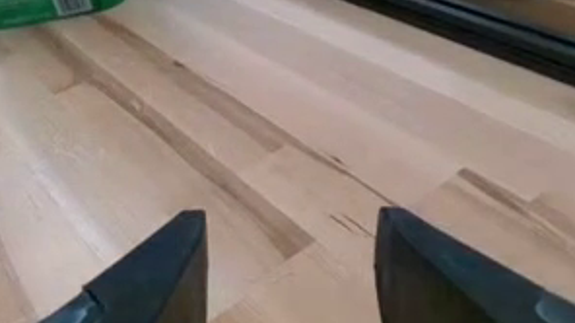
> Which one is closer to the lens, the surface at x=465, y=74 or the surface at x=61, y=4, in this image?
surface at x=465, y=74
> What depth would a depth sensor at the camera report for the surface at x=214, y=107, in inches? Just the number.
16.0
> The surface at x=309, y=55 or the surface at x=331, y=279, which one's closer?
surface at x=331, y=279
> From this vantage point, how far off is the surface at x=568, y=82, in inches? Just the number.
14.8
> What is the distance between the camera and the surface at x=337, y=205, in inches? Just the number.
12.7
